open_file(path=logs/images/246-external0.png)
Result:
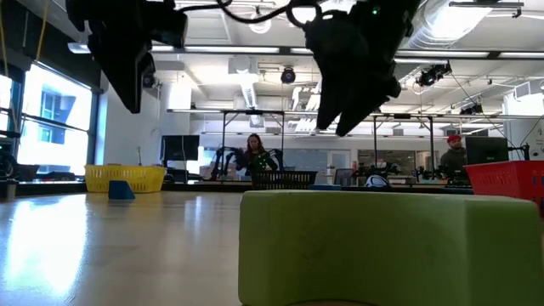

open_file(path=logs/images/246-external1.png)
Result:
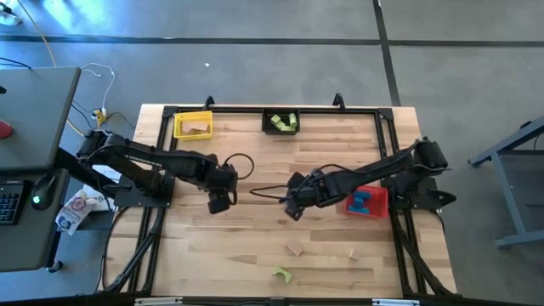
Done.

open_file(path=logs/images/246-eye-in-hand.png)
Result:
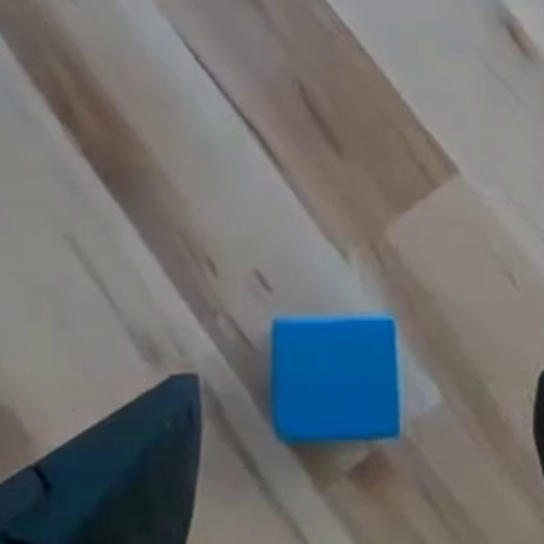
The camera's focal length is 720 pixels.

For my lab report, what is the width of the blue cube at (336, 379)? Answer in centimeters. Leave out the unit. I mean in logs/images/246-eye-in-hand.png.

3.2

